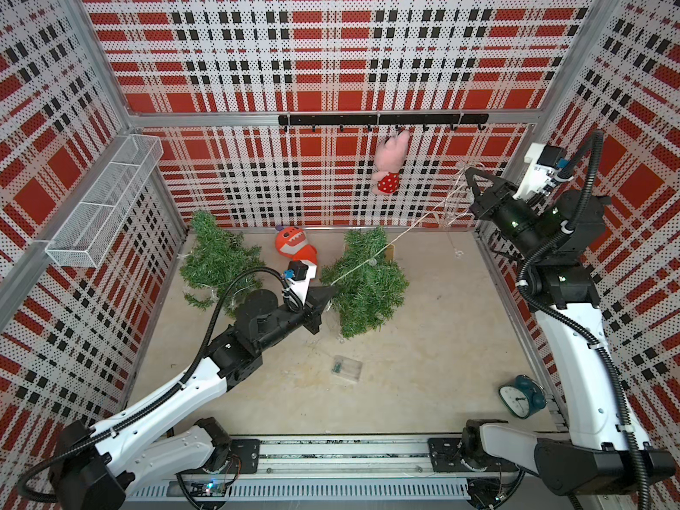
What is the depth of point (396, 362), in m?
0.905
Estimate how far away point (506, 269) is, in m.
1.130
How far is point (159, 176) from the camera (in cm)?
106.6
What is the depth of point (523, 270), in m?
0.469
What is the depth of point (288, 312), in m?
0.603
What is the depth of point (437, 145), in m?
1.014
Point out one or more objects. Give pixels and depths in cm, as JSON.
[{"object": "black hook rail", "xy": [369, 121], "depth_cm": 90.7}, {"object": "white wire mesh basket", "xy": [135, 164], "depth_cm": 81.6}]
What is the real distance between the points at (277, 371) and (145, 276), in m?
0.538
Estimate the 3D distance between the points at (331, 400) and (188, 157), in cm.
86.4
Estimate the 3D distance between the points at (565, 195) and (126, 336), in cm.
107.6
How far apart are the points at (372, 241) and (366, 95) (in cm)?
46.2
